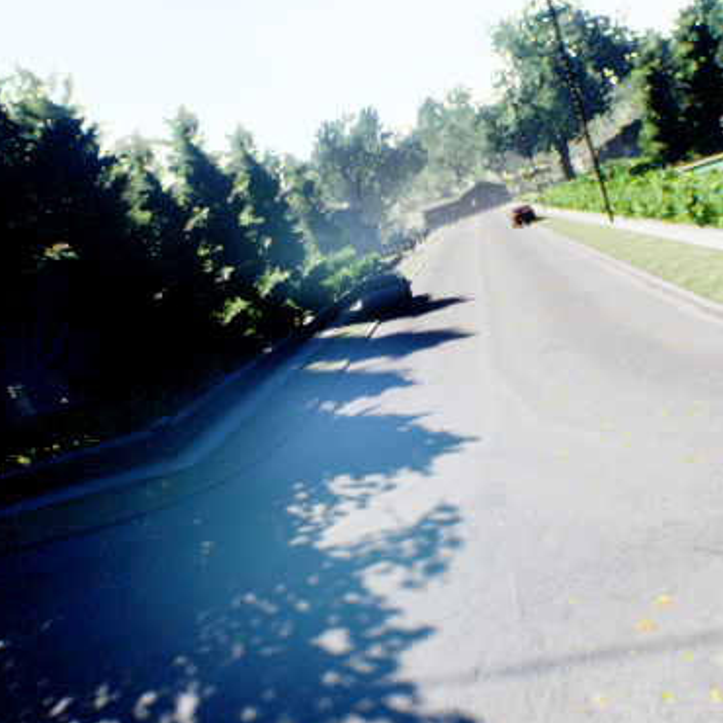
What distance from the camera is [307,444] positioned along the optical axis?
41.7 ft

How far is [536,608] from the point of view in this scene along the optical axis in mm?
5707

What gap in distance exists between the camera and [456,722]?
4.80 metres

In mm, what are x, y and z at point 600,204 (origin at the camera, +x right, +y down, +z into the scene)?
(14200, -9435, 36829)

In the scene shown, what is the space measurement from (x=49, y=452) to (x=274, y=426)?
655cm

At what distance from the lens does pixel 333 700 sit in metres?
5.45

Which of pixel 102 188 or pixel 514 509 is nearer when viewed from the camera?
pixel 514 509

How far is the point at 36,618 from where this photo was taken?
9086 millimetres

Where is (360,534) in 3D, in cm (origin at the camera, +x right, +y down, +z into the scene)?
(-1, 219, 818)

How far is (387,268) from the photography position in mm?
52919

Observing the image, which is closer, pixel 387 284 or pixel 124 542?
pixel 124 542

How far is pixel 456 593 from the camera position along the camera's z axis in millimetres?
6320

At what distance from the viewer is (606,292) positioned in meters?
17.1

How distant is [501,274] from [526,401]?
17.8 meters

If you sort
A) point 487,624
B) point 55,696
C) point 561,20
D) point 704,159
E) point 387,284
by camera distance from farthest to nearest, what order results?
1. point 561,20
2. point 704,159
3. point 387,284
4. point 55,696
5. point 487,624

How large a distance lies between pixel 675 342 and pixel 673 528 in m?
5.98

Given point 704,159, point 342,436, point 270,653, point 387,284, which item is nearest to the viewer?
point 270,653

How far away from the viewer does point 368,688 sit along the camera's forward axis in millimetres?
5442

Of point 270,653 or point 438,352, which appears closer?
point 270,653

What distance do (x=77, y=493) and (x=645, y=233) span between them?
21.8 metres

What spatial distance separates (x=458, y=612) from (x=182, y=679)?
2.86 meters

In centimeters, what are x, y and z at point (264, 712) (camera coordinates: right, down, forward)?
(-84, 300, 559)

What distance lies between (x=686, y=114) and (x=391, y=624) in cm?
6692
